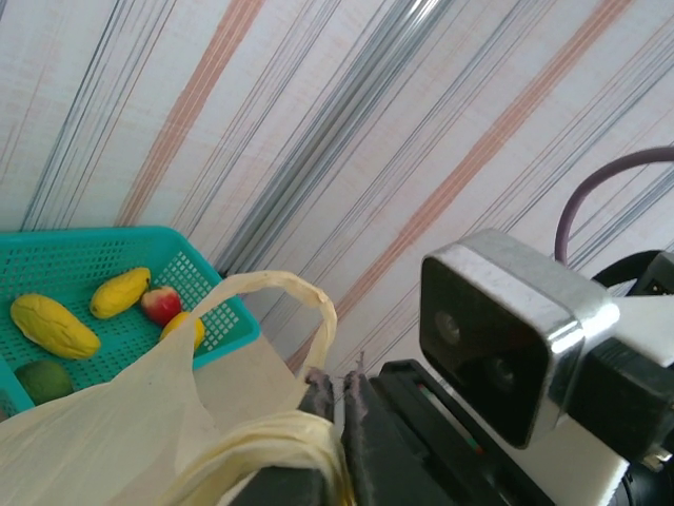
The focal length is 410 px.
Estimate the camera's range to the spot at <195, 239>.
a: 44.3cm b: 80.9cm c: 147.6cm d: 24.3cm
b
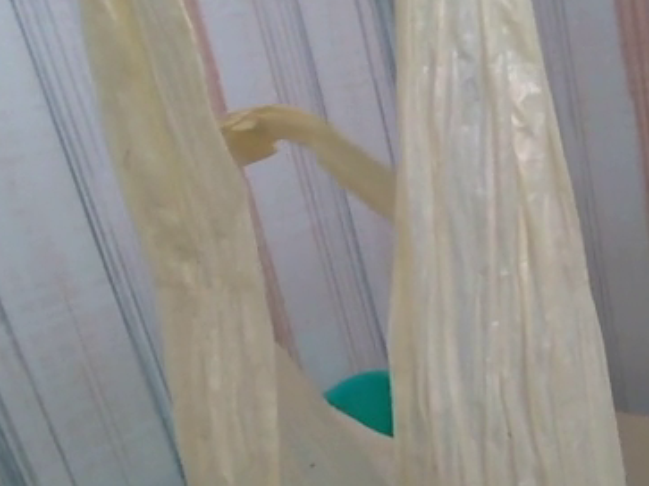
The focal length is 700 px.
Estimate the camera's range to the spot at <77, 167>.
a: 97.4cm b: 34.9cm c: 162.7cm d: 58.3cm
d
